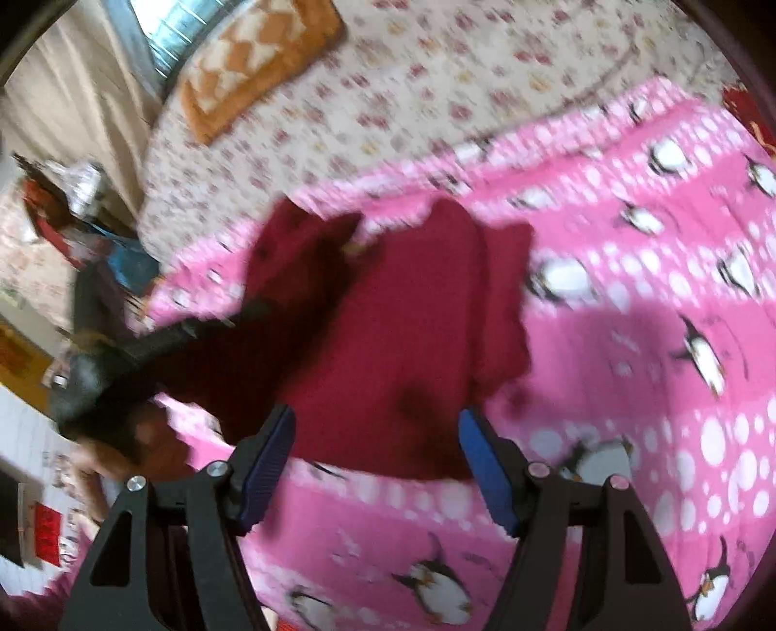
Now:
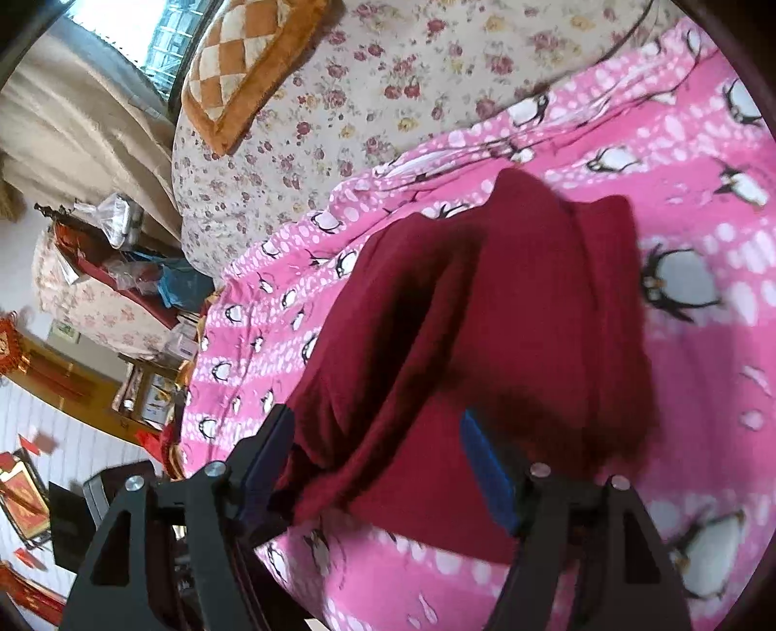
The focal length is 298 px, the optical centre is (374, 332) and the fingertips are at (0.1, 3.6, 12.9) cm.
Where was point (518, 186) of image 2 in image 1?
[444, 211]
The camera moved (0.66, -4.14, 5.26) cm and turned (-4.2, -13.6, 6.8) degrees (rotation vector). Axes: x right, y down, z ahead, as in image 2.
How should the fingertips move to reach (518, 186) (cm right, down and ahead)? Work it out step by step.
Same point in image 1: (444, 211)
Lens distortion: too large to triangulate
Estimated depth ≈ 17.9 cm
Right of the camera ≈ 10.4 cm
Down from the camera ≈ -10.6 cm
Offset = (right, down, depth) − fingertips = (10.4, -10.6, 17.9) − (0.1, 3.6, 12.9) = (10.3, -14.2, 5.0) cm
If I closed now, would that point be between the fingertips? no
